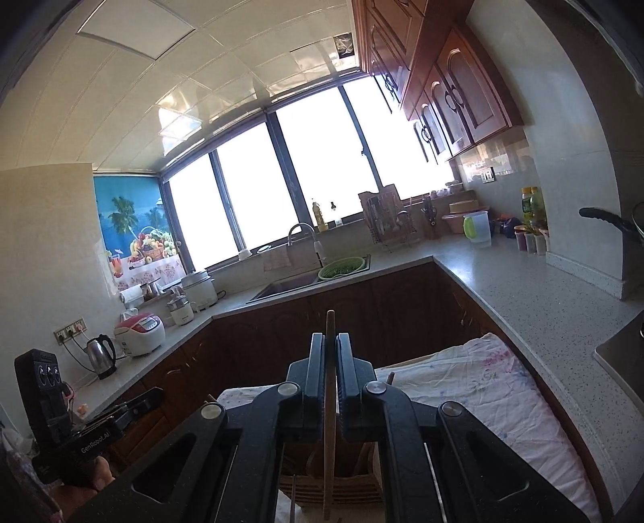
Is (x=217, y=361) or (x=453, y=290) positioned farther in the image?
(x=217, y=361)

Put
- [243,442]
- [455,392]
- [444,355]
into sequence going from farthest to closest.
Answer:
[444,355] > [455,392] > [243,442]

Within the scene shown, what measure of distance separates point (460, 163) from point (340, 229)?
1.009 m

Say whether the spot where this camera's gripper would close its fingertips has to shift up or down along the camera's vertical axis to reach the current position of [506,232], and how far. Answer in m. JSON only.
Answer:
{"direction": "up", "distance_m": 0.237}

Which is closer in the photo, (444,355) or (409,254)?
(444,355)

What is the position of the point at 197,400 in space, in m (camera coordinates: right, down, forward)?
(-0.715, 0.697, 1.109)

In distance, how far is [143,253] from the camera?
1.615m

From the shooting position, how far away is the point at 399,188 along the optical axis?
1.691m

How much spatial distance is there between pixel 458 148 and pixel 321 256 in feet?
3.487

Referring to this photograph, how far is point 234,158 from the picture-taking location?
1821mm

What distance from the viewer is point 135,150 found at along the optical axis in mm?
1321

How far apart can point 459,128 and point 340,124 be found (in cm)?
109.5

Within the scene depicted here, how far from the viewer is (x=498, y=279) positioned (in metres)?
0.605

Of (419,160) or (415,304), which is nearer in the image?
(415,304)

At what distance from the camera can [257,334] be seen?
1.410 metres

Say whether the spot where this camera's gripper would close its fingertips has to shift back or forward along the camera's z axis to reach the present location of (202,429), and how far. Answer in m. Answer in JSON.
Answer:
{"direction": "back", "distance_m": 0.075}

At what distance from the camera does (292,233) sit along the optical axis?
1.810 meters

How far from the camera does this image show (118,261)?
1.352 m

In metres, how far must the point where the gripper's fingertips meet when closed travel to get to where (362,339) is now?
1.228

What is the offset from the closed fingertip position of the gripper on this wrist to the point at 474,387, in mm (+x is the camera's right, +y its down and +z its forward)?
(267, 167, 228)

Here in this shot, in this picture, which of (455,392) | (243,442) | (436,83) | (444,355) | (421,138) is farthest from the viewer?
(421,138)

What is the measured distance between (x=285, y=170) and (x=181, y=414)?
1.778 m

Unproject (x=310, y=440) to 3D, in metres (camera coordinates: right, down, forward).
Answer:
(-0.005, 0.052, 0.065)

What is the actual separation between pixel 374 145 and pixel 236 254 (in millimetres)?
1432

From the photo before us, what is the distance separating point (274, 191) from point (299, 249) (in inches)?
21.54

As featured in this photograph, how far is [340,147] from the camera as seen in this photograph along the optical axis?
1689 millimetres

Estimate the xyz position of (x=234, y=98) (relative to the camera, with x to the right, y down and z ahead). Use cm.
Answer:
(-67.9, -130.9, 139.1)
